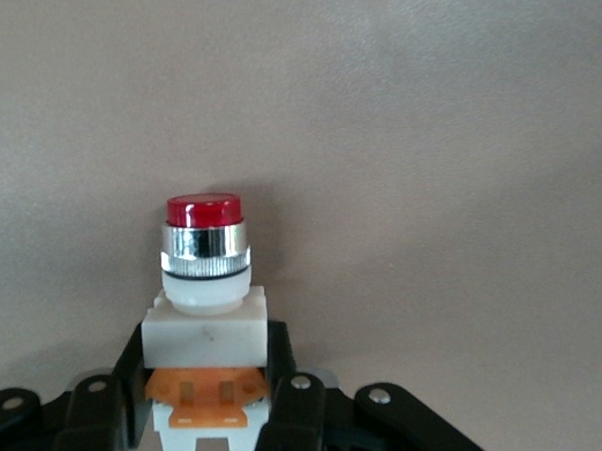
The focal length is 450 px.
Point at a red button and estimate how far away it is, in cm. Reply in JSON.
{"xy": [198, 209], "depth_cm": 13.5}
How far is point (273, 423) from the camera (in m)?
0.093
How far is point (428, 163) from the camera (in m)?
0.153
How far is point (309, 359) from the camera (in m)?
0.162
